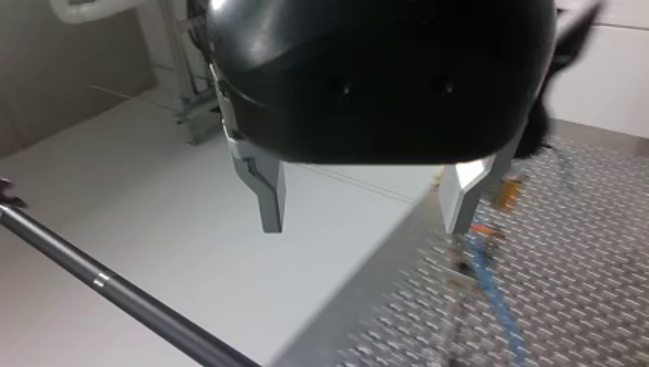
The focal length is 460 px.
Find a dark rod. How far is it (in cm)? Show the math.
Location: (199, 344)
Endpoints: (117, 304), (130, 284)
Span in the image = √((130 − 117)² + (304 − 284)²) = 24 px
True span ≈ 2.7 cm
Distance from the camera = focal length × true span / span in the image = 460 × 2.7 / 24 = 51.8 cm
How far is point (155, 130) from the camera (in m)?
2.26
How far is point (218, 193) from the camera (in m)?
1.81
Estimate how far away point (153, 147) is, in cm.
213.1
